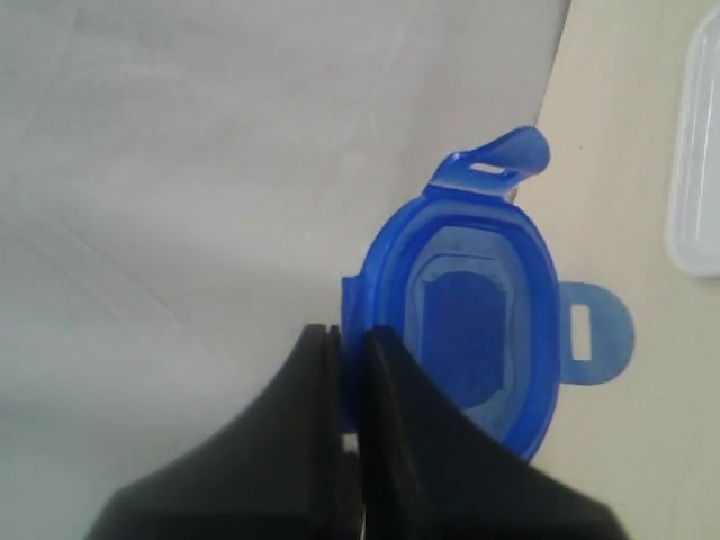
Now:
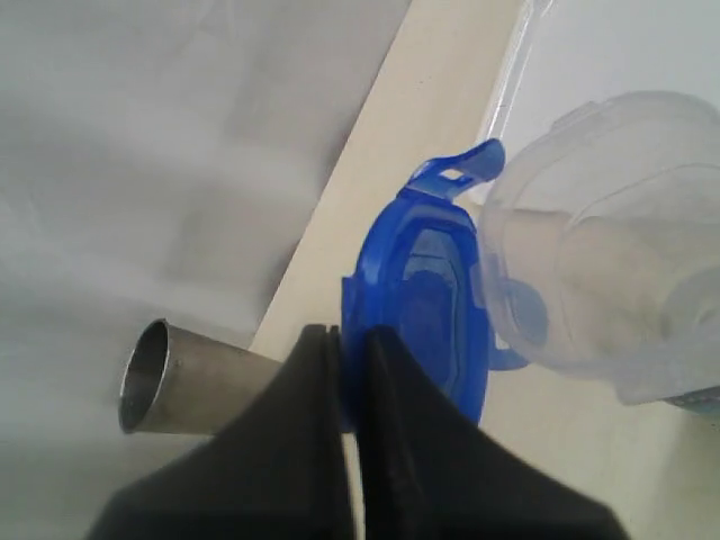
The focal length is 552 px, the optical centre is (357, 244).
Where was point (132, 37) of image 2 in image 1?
[289, 173]
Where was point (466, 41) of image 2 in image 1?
[623, 100]
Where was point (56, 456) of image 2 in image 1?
out of view
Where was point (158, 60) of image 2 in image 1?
[314, 188]
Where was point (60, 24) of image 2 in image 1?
[229, 175]
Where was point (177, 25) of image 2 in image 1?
[327, 153]
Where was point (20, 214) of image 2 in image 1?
[211, 353]
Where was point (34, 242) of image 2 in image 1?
[225, 378]
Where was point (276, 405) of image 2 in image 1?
on the gripper
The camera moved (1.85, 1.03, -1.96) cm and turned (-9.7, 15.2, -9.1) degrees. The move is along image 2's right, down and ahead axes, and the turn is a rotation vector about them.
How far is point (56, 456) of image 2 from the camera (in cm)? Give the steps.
Match in image 1: out of view, so can't triangulate
Estimated depth ≈ 54.0 cm
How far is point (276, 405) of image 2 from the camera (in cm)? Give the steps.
Match in image 1: it moves with the camera, so can't triangulate
Estimated depth ≈ 8.4 cm
